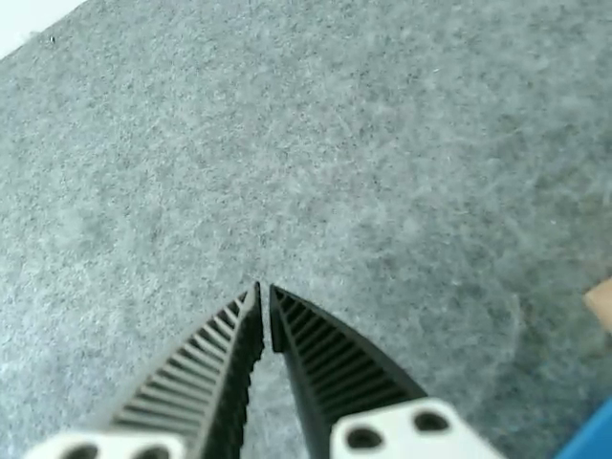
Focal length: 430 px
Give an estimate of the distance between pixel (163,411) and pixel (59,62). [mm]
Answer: 264 millimetres
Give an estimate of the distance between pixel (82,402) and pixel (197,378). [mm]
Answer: 137 millimetres
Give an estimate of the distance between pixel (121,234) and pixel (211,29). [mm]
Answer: 120 millimetres
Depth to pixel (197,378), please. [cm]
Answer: 8.7 centimetres
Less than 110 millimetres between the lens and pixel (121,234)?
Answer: no
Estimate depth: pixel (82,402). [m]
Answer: 0.192 metres
